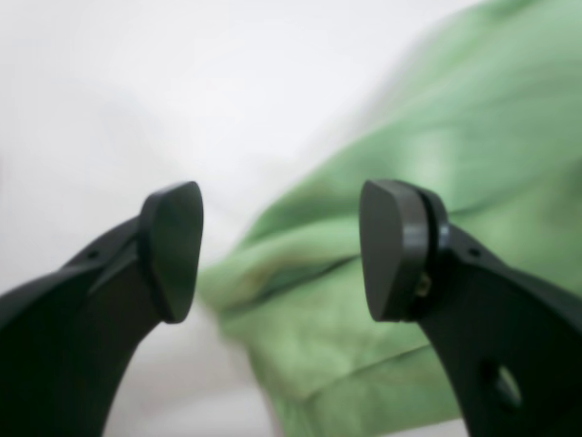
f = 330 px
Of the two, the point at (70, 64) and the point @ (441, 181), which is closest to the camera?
The point @ (441, 181).

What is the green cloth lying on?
The green cloth is lying on a white surface.

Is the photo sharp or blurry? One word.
Blurry

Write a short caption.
A robot gripper's dark fingers reach over a rumpled green cloth on a white surface.

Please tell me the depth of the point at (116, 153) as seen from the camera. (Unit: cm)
About 25.1 centimeters.

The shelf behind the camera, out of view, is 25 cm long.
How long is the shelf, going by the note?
25 cm

